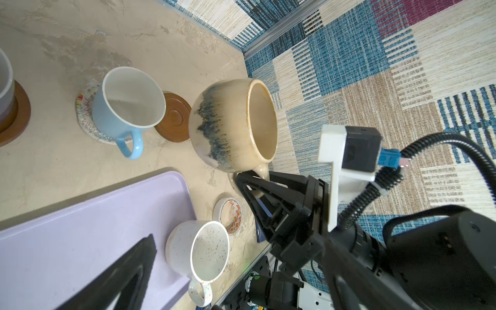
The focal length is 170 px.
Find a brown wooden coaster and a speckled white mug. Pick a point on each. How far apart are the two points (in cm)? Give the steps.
Brown wooden coaster: at (171, 127), depth ≈ 39.3 cm
Speckled white mug: at (200, 246), depth ≈ 37.4 cm
Offset across the image ≈ 25.1 cm
Depth offset = 39.3 - 37.4 = 1.9 cm
Distance = √(offset across the image² + depth offset²) = √(25.1² + 1.9²) = 25.2 cm
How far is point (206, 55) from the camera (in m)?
0.552
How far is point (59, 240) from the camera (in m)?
0.231
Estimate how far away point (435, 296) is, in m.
0.125
